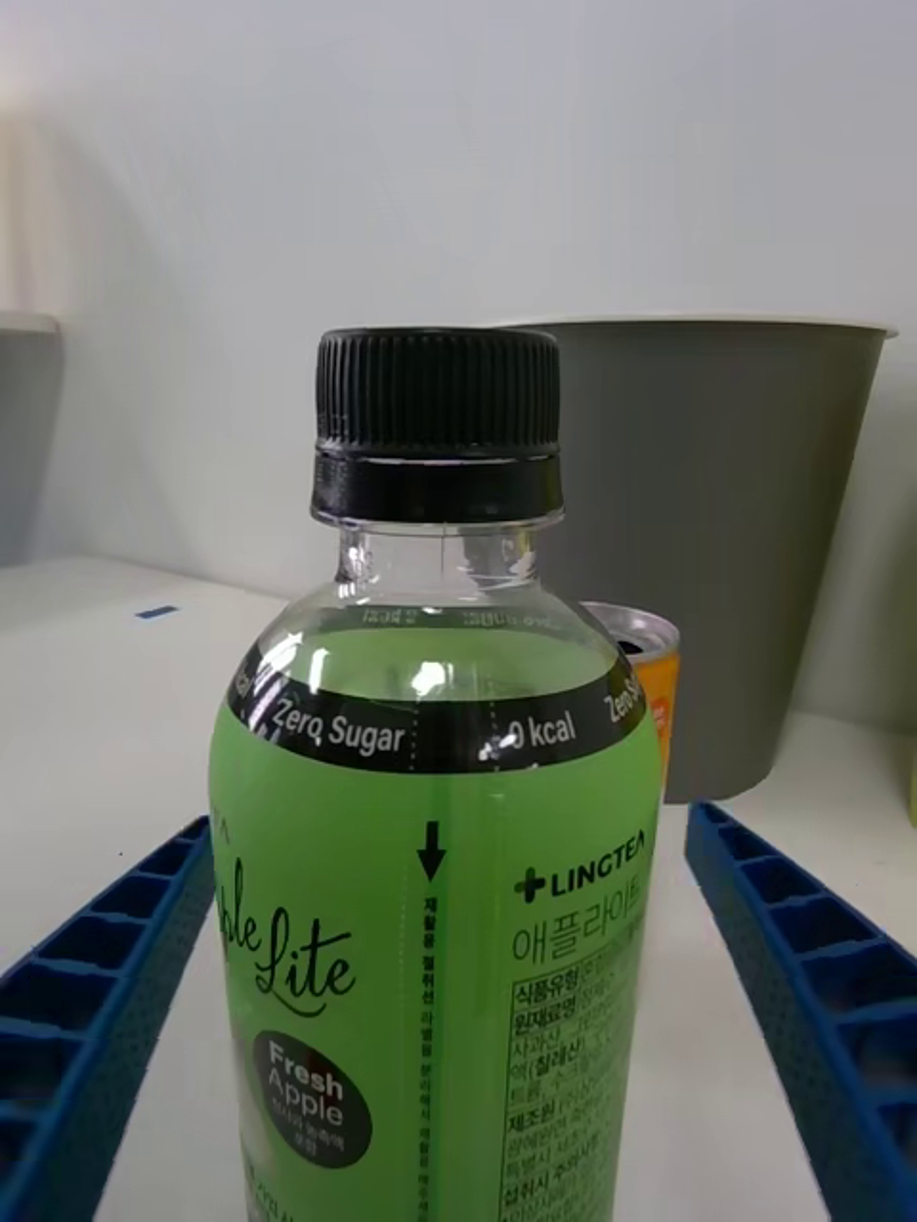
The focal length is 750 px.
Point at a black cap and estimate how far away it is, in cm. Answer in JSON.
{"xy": [467, 426], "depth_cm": 10.1}
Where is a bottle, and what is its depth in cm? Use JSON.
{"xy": [434, 829], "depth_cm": 9.4}
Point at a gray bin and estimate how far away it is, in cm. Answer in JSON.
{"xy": [717, 482], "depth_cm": 31.7}
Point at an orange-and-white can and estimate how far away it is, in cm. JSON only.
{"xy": [650, 646], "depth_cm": 21.0}
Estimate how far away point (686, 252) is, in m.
0.441
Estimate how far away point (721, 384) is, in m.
0.301
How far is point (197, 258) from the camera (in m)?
0.643
